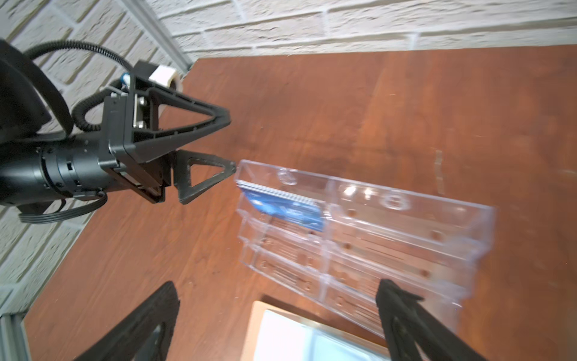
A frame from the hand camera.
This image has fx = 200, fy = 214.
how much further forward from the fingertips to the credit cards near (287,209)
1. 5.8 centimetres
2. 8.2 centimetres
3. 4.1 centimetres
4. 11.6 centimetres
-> 4. 11.6 centimetres
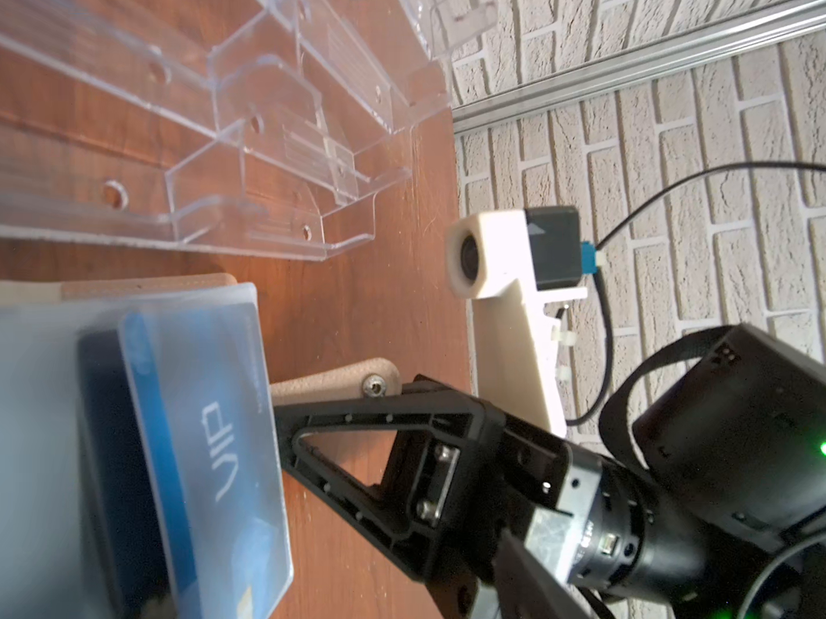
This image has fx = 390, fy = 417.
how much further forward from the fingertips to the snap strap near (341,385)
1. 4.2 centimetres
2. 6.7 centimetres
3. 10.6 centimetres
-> 2. 6.7 centimetres
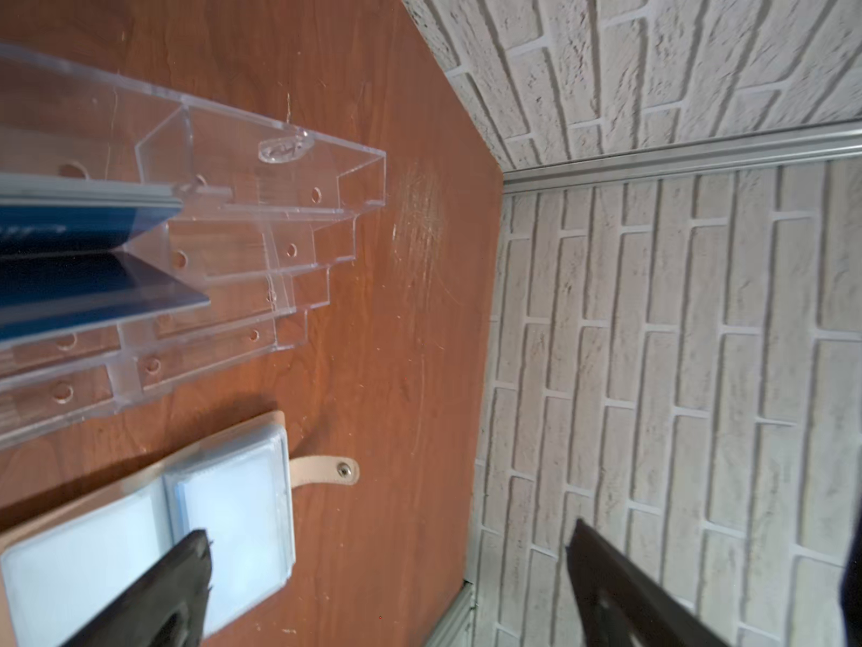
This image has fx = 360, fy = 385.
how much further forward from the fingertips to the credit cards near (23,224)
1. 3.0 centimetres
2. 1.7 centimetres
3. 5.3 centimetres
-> 1. 3.0 centimetres
